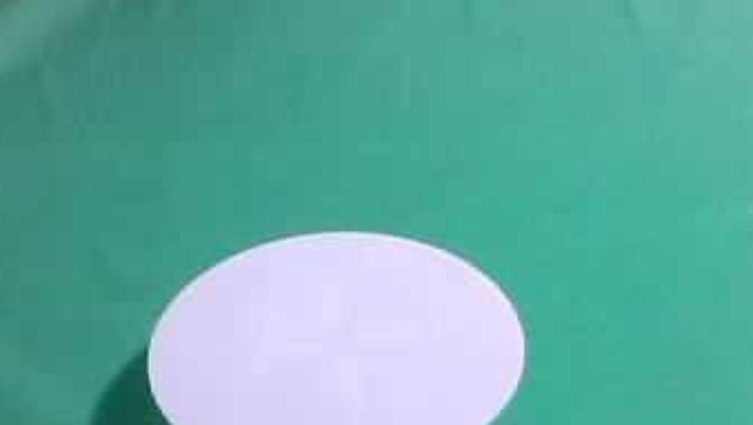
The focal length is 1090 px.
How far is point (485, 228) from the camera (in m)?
0.404
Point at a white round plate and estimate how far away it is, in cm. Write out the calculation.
Position in the image: (336, 354)
Edges: (147, 358), (525, 358)
Apparent span = 525 - 147 = 378 px
Real span ≈ 11.9 cm
Distance from the camera = focal length · real span / apparent span = 1090 · 11.9 / 378 = 34.3 cm
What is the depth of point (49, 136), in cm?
49.8
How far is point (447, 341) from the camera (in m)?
0.346
